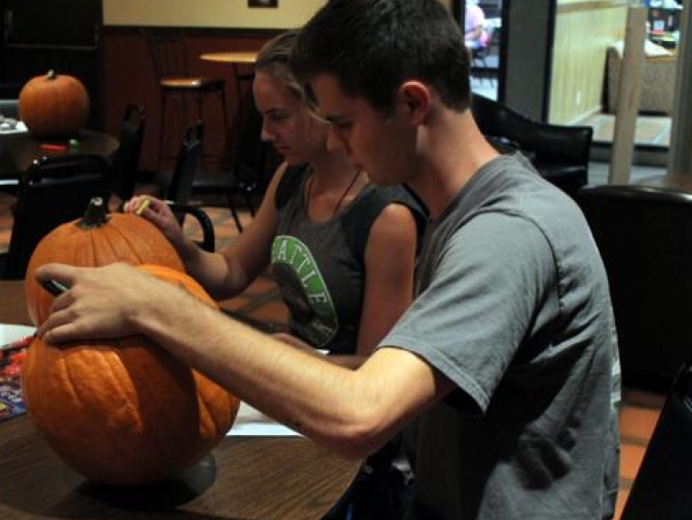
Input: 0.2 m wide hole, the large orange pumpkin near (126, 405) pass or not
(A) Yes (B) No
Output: (B)
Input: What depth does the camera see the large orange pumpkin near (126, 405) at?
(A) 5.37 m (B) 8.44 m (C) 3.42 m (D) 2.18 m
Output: (D)
